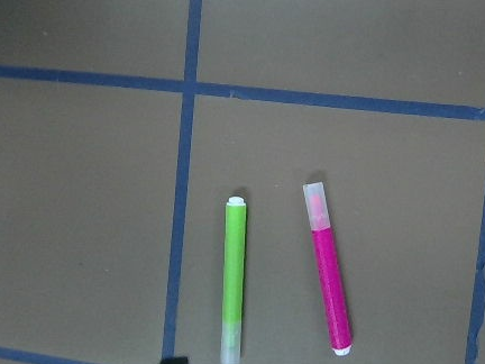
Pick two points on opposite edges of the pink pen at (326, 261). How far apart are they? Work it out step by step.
Real span ≈ 13.3 cm
Opposite edges: (313, 183), (343, 354)
Span in pixels = √((343 - 313)² + (354 - 183)²) = 174 px
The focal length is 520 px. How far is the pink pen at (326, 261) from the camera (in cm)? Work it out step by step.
Depth = focal length × real span / span in pixels = 520 × 13.3 / 174 = 39.7 cm
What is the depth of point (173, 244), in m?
0.425
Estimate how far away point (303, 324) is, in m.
0.414
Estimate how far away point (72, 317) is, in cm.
44.0
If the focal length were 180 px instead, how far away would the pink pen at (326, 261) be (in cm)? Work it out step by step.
Depth = focal length × real span / span in pixels = 180 × 13.3 / 174 = 13.8 cm
